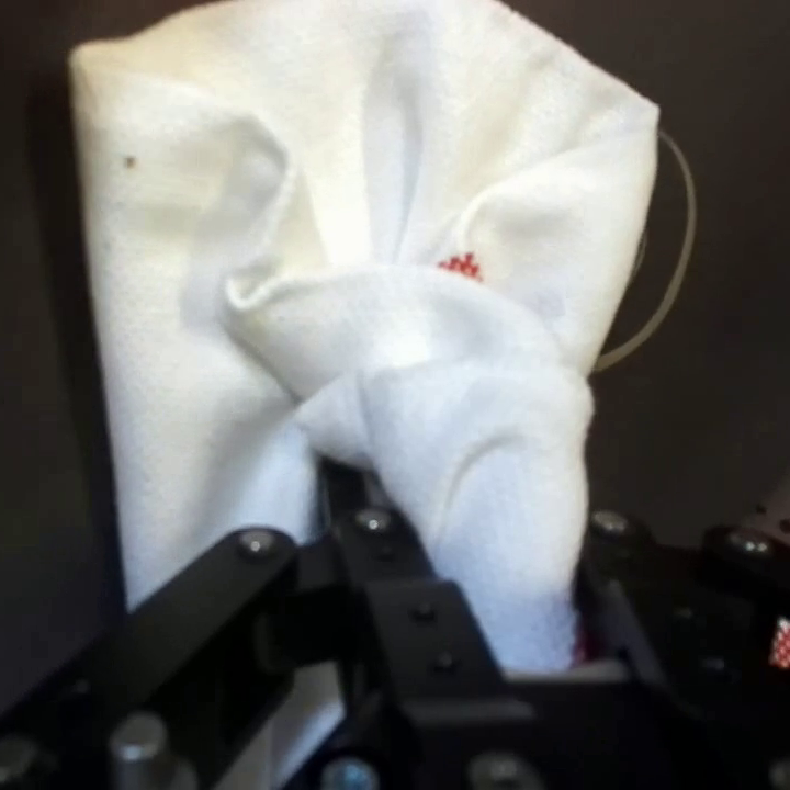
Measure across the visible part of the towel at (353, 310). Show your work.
True span ≈ 9.7 cm
Edge pixels: (89, 265), (598, 352)
Span in the image = √((598 - 89)² + (352 - 265)²) = 516 px
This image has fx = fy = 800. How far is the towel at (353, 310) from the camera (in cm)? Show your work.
Depth = focal length · true span / span in the image = 800 · 9.7 / 516 = 15.0 cm
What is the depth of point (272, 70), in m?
0.143
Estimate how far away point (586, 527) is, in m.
0.132
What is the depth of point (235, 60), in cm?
14.1
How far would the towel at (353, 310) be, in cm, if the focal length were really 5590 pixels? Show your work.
Depth = focal length · true span / span in the image = 5590 · 9.7 / 516 = 105.1 cm
